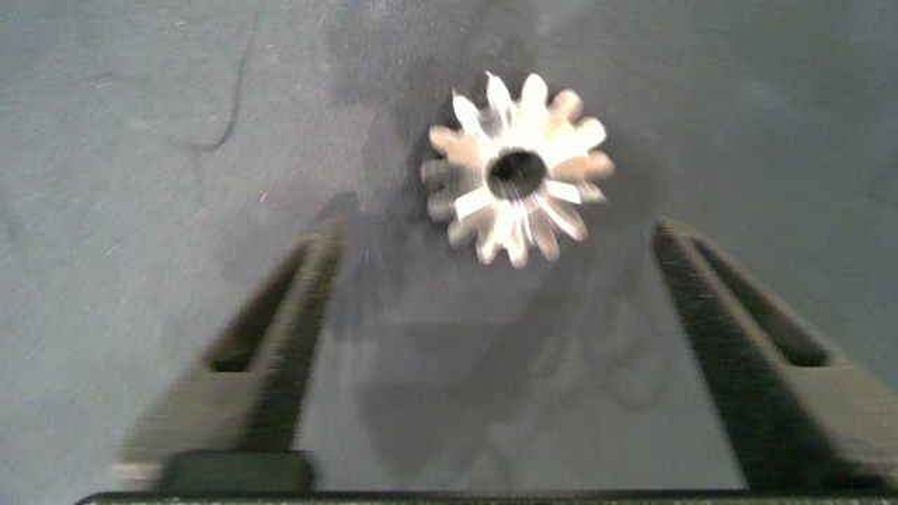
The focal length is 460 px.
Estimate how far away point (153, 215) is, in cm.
15.3
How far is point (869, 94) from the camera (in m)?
0.139
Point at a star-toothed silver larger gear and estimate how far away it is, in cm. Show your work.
Pixel: (518, 167)
Edges: (429, 132), (583, 203)
Span in pixels = sqrt((583 - 429)^2 + (203 - 132)^2) = 170 px
Physical span ≈ 4.4 cm
Distance from the camera = focal length * physical span / span in pixels = 460 * 4.4 / 170 = 11.9 cm
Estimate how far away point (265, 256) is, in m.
0.159
